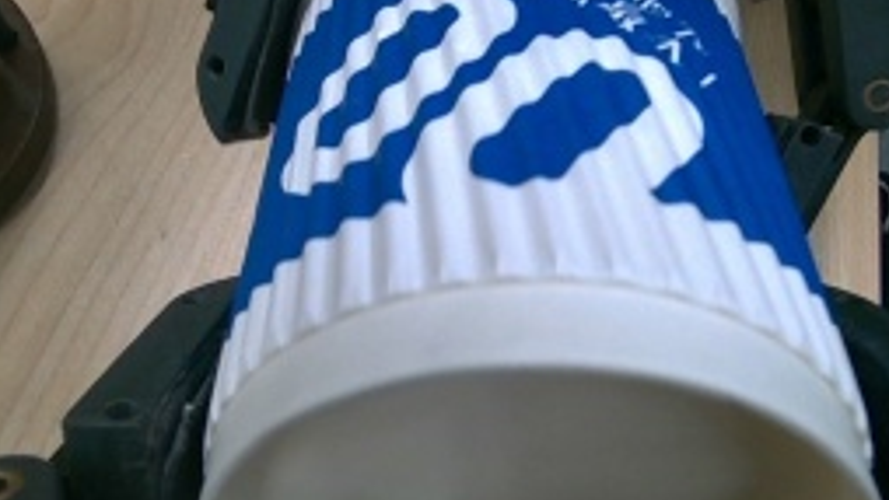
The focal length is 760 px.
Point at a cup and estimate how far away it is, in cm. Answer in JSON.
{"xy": [512, 215], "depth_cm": 5.8}
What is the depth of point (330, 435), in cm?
6.1
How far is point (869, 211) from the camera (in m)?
0.222
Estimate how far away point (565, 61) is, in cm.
6.9
